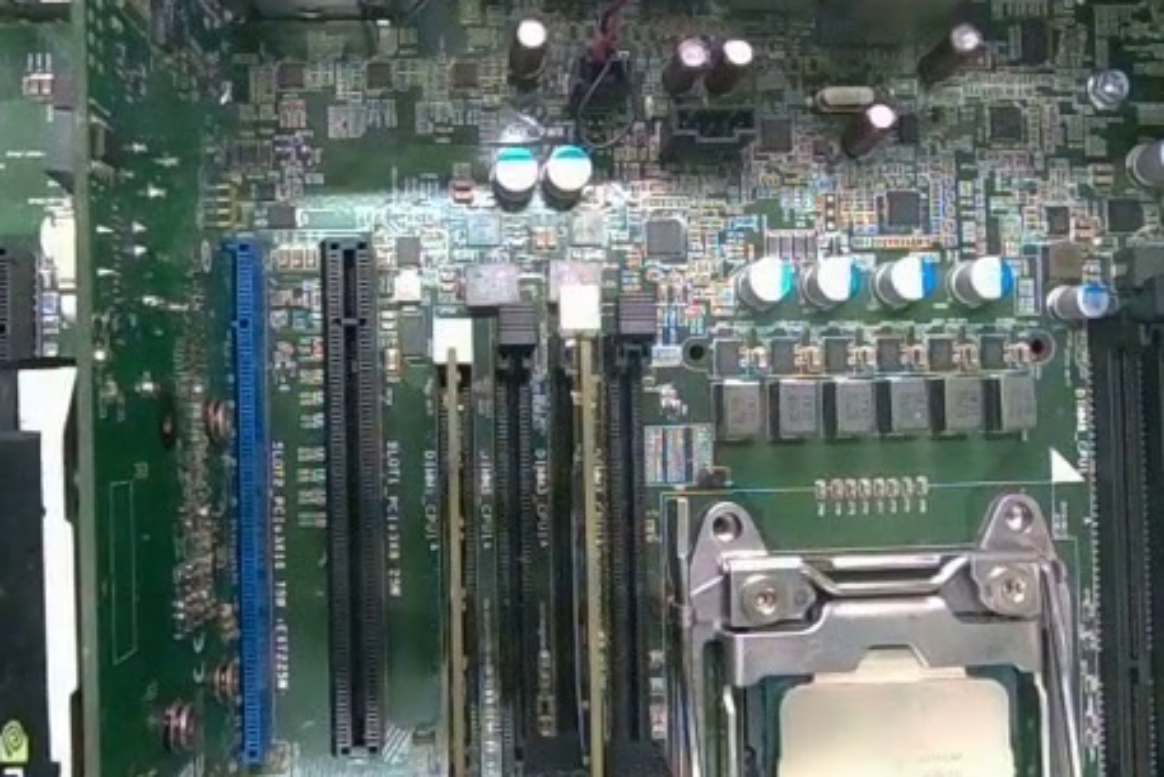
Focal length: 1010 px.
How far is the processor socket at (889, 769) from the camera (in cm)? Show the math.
True span ≈ 4.3 cm
Edge pixels: (780, 769), (1014, 769)
Span in pixels = 1014 - 780 = 234 px
Depth = focal length × true span / span in pixels = 1010 × 4.3 / 234 = 18.6 cm
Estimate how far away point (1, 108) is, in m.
0.18
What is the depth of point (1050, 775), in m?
0.19
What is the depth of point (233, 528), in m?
0.17
